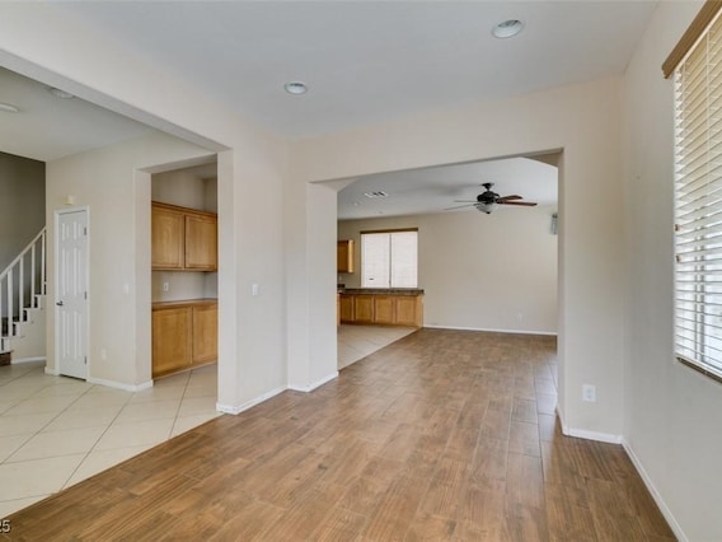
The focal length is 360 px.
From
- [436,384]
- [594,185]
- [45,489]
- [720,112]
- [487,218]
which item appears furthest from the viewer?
[487,218]

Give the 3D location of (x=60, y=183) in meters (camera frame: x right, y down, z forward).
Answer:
(-3.88, -1.12, 4.45)

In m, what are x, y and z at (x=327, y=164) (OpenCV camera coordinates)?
(-0.37, -1.15, 3.87)

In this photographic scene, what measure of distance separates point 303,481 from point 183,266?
3664 millimetres

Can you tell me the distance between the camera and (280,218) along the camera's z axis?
3987mm

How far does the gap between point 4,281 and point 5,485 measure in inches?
199

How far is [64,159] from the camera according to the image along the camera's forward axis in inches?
174

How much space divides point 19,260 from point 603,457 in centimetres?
740

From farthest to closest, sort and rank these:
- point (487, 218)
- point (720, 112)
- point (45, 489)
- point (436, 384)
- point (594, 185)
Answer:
point (487, 218)
point (436, 384)
point (594, 185)
point (45, 489)
point (720, 112)

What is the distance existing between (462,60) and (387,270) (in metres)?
6.97

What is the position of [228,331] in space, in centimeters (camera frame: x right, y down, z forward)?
(-126, 57, 332)

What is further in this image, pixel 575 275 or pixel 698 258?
pixel 575 275

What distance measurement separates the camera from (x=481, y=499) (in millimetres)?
2107

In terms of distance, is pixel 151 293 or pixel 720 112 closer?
pixel 720 112

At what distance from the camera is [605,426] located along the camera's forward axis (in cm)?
283

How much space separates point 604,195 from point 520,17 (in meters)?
1.46

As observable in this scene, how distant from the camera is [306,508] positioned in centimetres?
198

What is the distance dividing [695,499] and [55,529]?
304 cm

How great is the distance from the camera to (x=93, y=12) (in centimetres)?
197

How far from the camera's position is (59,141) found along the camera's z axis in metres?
3.87

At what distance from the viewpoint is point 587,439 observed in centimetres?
285

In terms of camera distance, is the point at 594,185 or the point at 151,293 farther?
the point at 151,293

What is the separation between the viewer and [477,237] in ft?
27.2
